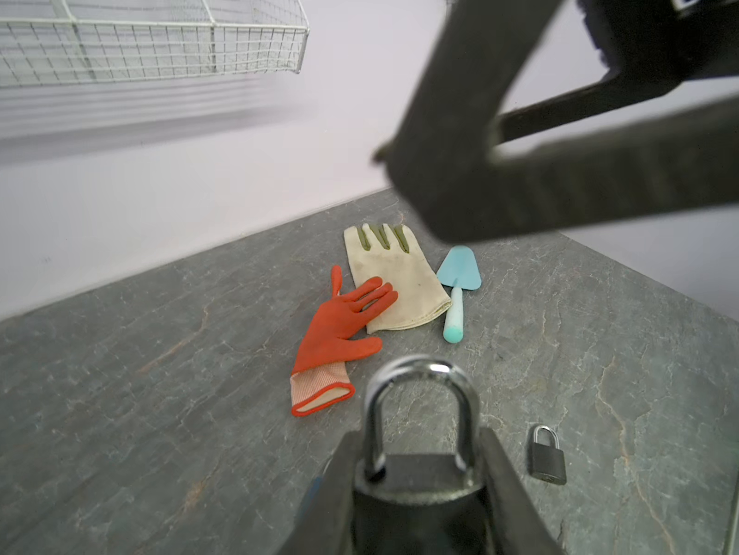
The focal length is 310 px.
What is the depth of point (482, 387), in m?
0.37
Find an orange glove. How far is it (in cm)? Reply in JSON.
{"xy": [343, 331], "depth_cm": 39.2}
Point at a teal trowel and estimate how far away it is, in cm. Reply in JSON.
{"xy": [456, 292], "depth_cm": 46.6}
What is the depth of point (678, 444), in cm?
33.9
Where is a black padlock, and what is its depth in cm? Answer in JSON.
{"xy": [420, 484], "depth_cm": 7.3}
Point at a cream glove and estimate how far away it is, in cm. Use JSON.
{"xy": [396, 279], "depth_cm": 49.6}
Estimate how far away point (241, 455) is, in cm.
30.4
